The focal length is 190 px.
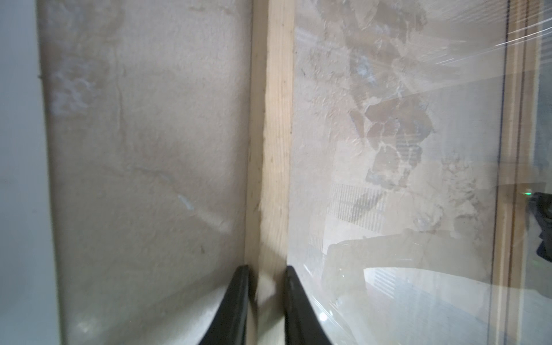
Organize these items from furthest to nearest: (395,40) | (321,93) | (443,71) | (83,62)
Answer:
(443,71)
(395,40)
(321,93)
(83,62)

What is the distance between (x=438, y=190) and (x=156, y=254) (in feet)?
0.76

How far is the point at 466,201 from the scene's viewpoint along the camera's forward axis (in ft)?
0.67

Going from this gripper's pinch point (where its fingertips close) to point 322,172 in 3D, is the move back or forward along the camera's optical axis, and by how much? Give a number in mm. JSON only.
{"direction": "forward", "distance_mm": 29}

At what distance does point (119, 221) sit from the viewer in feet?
0.26

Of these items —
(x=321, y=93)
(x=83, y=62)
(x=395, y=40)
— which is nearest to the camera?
(x=83, y=62)

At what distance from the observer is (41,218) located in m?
0.07

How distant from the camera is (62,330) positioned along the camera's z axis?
0.07 m

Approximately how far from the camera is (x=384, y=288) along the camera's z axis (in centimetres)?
15.2

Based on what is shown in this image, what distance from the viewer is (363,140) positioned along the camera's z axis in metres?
0.14

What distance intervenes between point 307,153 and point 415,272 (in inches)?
5.94

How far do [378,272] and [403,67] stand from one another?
0.498 feet

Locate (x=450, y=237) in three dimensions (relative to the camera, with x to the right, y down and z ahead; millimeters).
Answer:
(183, 65, 192)

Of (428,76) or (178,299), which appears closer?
(178,299)

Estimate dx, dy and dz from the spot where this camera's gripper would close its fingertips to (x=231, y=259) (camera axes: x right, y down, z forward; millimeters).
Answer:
(-17, -6, 6)

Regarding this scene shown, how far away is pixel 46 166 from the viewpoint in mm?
70

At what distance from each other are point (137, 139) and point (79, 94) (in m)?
0.02

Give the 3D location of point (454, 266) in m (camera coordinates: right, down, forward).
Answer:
(0.194, 0.095, 0.198)

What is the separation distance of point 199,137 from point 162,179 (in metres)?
0.02

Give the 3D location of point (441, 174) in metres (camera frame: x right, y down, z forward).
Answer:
(0.166, 0.007, 0.182)

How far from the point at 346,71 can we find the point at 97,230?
0.16m

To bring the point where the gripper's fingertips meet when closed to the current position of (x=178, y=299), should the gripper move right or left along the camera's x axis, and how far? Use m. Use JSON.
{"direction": "left", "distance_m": 0.040}

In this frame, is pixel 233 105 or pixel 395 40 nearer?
pixel 233 105

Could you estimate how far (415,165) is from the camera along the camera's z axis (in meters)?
0.16

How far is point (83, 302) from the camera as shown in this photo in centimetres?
7.6

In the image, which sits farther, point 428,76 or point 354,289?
point 428,76

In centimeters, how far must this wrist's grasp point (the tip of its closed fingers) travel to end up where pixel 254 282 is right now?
1.0
